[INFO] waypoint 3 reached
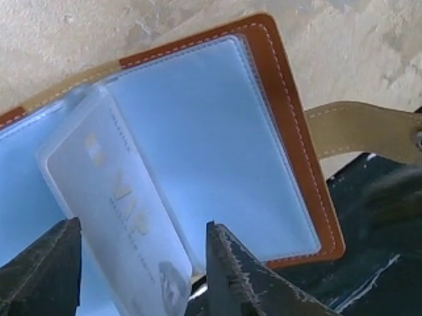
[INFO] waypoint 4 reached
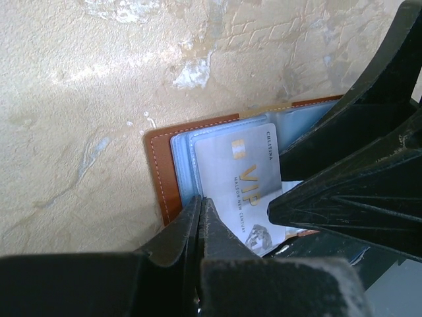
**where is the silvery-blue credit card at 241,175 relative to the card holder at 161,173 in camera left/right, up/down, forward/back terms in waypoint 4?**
right: 4.5 cm; down: 0.2 cm; forward: 1.3 cm

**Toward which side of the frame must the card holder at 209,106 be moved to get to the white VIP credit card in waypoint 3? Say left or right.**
left

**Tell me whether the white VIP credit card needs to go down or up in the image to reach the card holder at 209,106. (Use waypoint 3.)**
up

